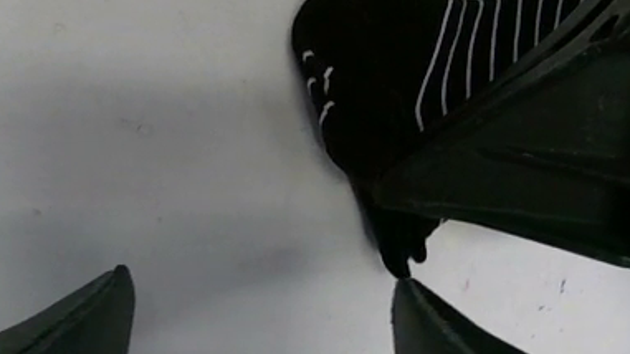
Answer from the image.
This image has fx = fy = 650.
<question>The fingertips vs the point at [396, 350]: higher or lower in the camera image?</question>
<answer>In the camera image, the fingertips appear higher than the point at [396, 350].</answer>
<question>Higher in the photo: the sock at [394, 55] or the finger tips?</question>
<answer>The sock at [394, 55] is higher in the photo.</answer>
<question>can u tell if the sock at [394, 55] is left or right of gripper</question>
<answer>Right, I think.</answer>
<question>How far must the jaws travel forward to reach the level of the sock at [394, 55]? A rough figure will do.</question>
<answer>Roughly 9 cm.</answer>
